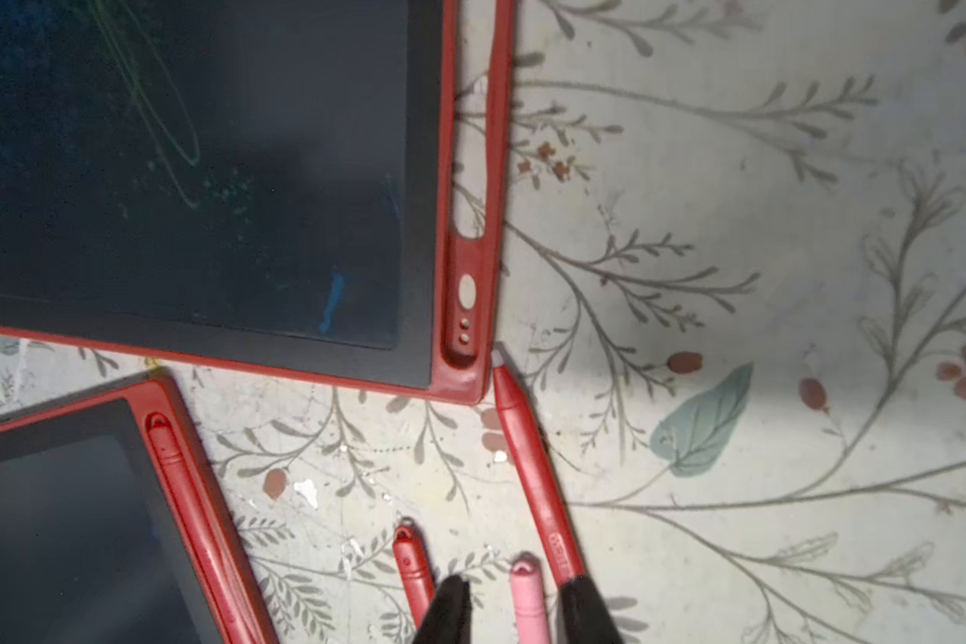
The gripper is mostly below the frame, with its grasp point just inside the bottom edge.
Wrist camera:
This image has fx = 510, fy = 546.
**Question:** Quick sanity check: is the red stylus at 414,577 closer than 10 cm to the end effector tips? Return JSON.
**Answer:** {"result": true}

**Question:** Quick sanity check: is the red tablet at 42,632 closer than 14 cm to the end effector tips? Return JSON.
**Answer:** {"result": false}

